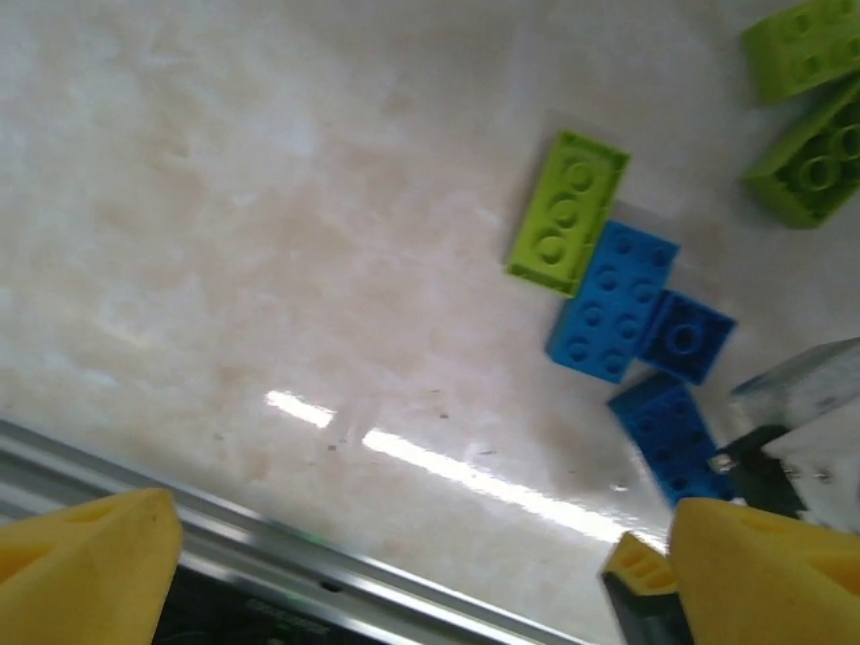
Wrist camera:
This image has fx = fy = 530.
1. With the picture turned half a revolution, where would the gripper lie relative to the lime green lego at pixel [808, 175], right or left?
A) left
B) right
B)
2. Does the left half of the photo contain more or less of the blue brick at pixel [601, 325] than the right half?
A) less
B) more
A)
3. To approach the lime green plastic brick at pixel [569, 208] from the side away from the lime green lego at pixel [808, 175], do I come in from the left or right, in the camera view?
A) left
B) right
A)
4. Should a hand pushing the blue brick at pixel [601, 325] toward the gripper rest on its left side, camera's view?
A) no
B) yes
A)
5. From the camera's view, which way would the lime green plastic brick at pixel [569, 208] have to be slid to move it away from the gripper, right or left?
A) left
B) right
B)
